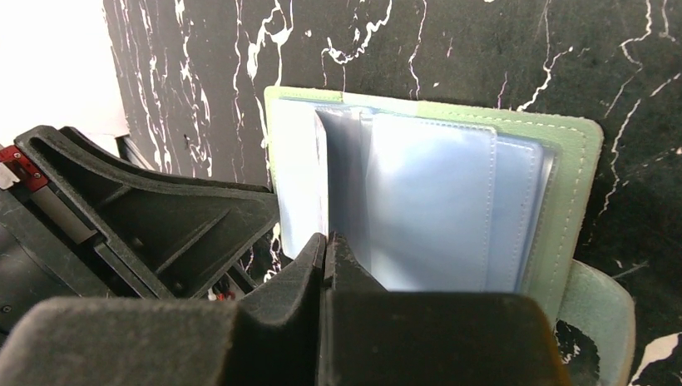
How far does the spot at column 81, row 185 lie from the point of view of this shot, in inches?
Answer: approx. 6.2 inches
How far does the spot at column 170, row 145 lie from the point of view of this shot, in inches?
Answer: approx. 15.2 inches
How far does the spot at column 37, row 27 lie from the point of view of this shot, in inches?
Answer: approx. 17.5 inches
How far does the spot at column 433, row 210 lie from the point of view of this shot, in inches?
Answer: approx. 5.3 inches
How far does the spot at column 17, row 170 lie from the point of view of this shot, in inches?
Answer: approx. 5.8 inches
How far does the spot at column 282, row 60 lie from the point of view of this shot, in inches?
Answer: approx. 7.5 inches
